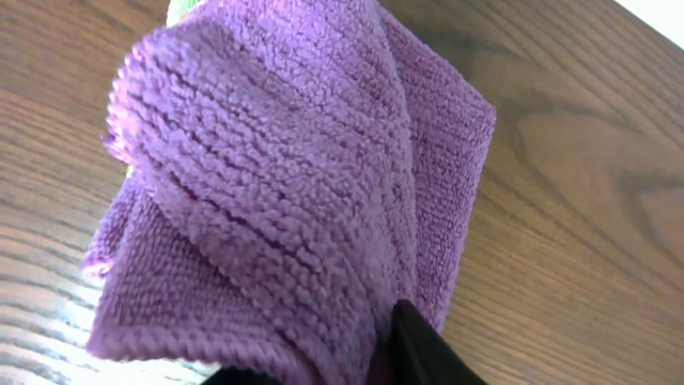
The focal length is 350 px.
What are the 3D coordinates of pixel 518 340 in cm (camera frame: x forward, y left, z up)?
(24.0, -12.2, -10.3)

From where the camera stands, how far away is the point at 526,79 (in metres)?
0.223

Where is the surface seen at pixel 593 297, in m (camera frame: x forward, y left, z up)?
(0.250, -0.181, -0.076)

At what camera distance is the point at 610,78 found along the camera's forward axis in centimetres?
23.5

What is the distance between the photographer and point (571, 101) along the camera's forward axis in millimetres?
231

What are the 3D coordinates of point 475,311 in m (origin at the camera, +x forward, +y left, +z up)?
(0.231, -0.087, -0.079)

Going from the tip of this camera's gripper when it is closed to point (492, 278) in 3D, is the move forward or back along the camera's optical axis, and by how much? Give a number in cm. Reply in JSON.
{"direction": "forward", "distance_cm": 13.6}

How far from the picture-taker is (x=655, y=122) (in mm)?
246

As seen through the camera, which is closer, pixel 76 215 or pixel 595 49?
pixel 76 215

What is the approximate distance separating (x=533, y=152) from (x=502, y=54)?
67 millimetres

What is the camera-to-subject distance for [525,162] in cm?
22.8

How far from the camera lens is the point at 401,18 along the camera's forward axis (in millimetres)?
204

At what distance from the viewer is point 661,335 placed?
0.265 metres

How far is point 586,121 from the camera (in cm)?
23.4

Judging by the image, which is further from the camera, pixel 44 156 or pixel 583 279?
pixel 583 279

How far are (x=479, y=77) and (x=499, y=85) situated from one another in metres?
0.015

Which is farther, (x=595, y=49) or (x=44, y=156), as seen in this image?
(x=595, y=49)

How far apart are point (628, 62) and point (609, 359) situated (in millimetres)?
216

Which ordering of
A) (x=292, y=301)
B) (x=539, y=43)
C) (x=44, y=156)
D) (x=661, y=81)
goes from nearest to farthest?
(x=292, y=301) < (x=44, y=156) < (x=539, y=43) < (x=661, y=81)

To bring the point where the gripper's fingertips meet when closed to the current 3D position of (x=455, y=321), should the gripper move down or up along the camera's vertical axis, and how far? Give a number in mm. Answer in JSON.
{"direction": "down", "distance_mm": 51}

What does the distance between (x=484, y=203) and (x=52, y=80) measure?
25.1 cm

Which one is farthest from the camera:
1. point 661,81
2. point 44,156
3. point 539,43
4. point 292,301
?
point 661,81

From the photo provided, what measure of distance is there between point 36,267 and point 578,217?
33.0 cm

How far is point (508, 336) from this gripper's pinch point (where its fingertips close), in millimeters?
194

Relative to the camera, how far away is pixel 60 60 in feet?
0.561

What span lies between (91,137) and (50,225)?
0.050 meters

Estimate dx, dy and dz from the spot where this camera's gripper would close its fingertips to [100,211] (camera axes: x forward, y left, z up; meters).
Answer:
(0.086, 0.127, 0.024)
